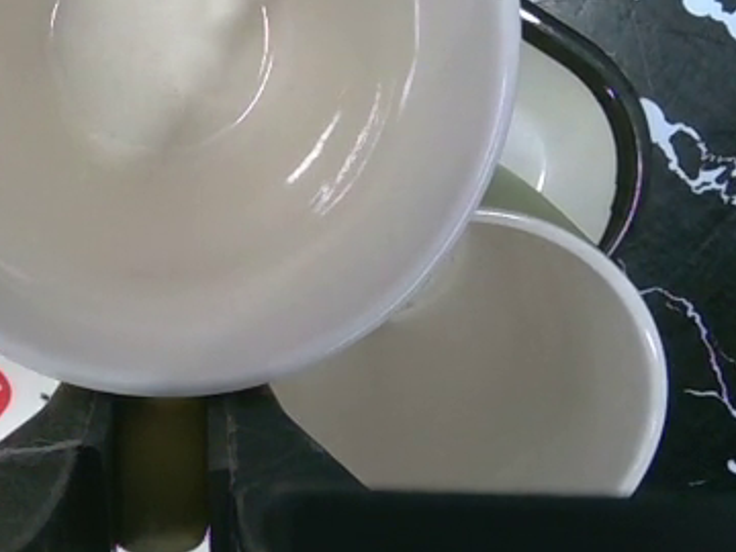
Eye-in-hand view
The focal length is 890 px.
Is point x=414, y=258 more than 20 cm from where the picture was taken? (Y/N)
N
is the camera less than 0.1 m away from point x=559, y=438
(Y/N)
N
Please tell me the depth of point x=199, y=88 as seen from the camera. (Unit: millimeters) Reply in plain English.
Point x=199, y=88 is at a depth of 138 mm.
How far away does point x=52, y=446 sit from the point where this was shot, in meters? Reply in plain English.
From where the picture was taken, point x=52, y=446 is about 0.092 m away.
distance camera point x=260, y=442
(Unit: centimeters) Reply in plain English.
The distance from the camera to point x=260, y=442 is 9.7 cm.
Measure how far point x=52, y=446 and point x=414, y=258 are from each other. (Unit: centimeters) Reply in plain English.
A straight line from point x=52, y=446 to point x=414, y=258 would be 4.9 cm long.
